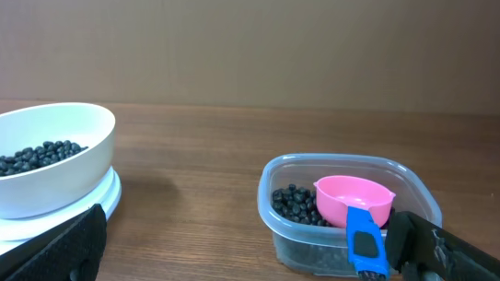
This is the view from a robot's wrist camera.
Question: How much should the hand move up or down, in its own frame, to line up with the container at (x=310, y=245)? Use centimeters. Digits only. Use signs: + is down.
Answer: 13

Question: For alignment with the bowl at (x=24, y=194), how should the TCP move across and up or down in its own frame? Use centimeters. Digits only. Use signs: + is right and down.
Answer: -20, 10

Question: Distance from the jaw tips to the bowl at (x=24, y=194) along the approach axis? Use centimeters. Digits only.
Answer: 14

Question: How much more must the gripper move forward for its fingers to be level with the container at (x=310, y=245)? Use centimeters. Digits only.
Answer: 11

